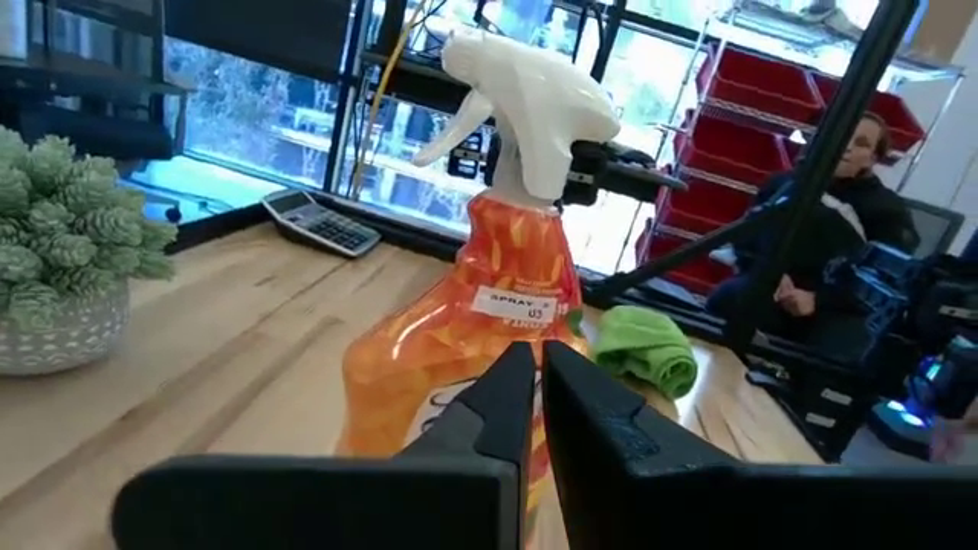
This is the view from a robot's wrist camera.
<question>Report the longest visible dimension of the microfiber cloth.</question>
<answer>11.7 centimetres</answer>
